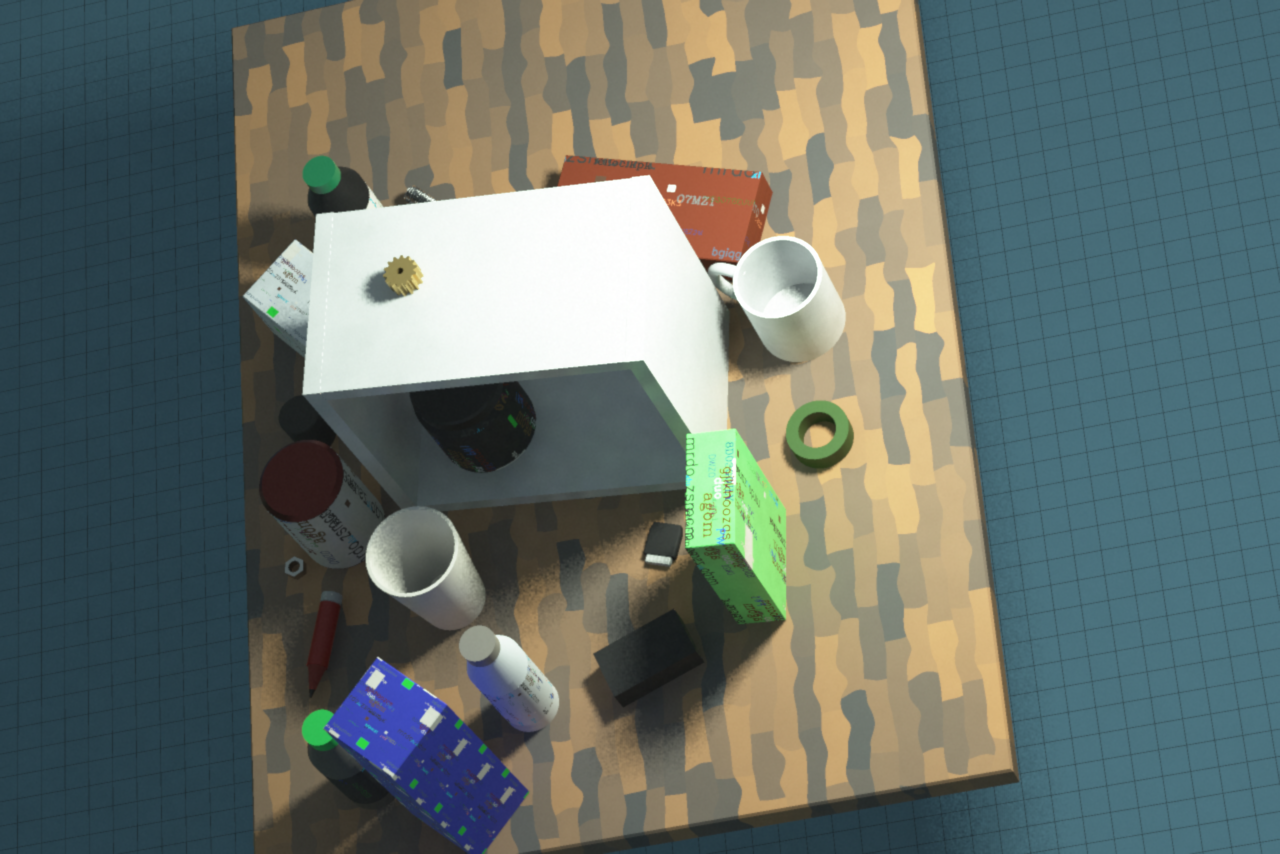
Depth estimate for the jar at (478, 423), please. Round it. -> 2.9 m
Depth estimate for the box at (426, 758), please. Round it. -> 2.7 m
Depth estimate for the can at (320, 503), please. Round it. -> 2.9 m
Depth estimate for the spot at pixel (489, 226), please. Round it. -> 2.8 m
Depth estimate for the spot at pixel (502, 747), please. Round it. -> 2.9 m
